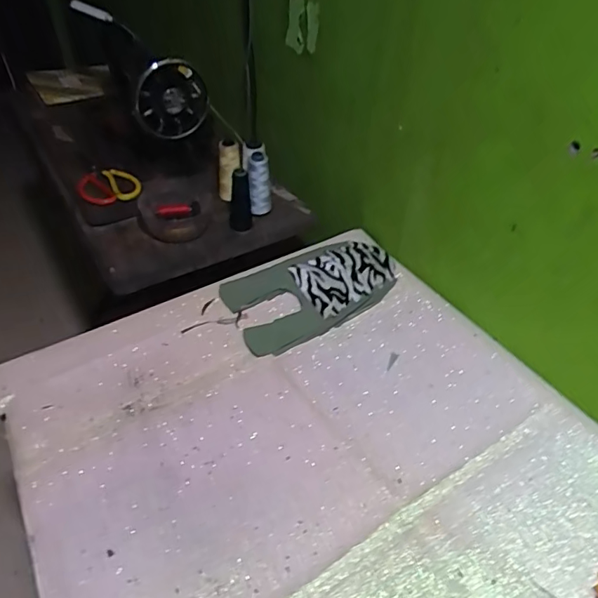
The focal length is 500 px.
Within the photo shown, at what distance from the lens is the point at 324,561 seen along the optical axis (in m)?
0.49

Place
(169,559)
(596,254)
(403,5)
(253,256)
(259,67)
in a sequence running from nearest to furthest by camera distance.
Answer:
1. (169,559)
2. (596,254)
3. (403,5)
4. (253,256)
5. (259,67)

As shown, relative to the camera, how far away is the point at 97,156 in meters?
1.08

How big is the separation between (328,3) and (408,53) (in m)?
0.21

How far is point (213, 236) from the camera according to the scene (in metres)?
0.87

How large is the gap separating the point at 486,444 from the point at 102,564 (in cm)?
44.0

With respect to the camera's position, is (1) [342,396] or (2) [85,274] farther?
(2) [85,274]

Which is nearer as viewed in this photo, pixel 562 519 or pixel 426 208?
pixel 562 519

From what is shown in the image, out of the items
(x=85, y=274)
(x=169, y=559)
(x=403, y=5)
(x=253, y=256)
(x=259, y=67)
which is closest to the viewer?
(x=169, y=559)

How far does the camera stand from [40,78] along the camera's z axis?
49.09 inches

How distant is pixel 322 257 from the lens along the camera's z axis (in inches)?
31.93

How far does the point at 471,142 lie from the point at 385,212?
0.677 ft

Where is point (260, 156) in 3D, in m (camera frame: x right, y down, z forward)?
(-0.067, -0.251, 0.870)

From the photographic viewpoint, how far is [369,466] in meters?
0.56

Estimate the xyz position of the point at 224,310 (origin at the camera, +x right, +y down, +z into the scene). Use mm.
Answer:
(-108, 17, 724)

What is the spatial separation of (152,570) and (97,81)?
4.012 feet

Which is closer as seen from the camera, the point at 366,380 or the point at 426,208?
the point at 366,380

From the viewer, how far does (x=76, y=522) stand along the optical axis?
1.665 ft

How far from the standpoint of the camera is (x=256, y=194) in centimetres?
89.0

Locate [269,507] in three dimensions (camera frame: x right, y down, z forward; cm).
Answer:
(-3.2, 22.2, 53.0)

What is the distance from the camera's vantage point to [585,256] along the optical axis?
573mm

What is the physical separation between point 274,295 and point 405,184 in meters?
0.27

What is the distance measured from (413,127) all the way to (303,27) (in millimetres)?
304
